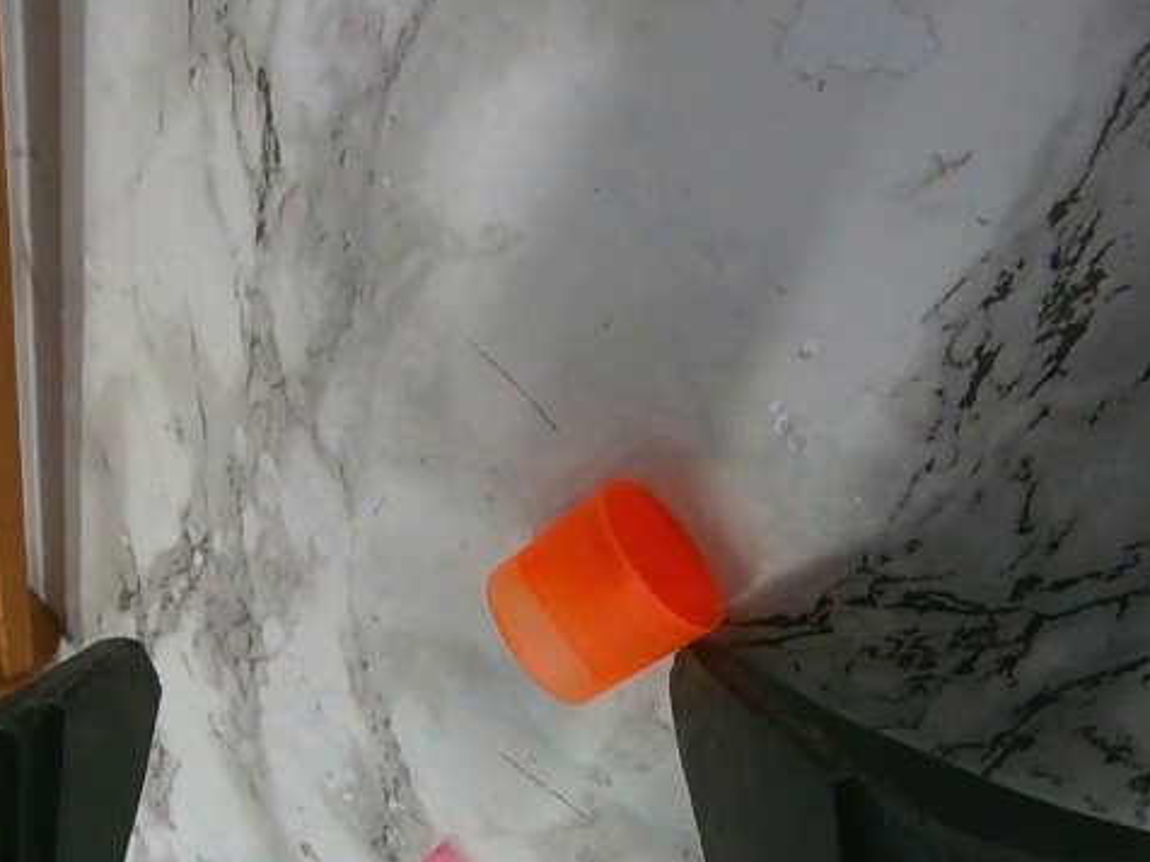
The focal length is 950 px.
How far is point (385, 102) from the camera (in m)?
0.14
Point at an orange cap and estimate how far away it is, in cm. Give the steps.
Location: (614, 585)
Opposite edges: (519, 661), (685, 536)
Apparent span = √((685 - 519)² + (661 - 536)²) = 208 px
True span ≈ 3.2 cm
Distance from the camera = focal length × true span / apparent span = 950 × 3.2 / 208 = 14.6 cm
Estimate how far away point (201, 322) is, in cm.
19.9
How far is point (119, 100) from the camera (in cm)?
18.5
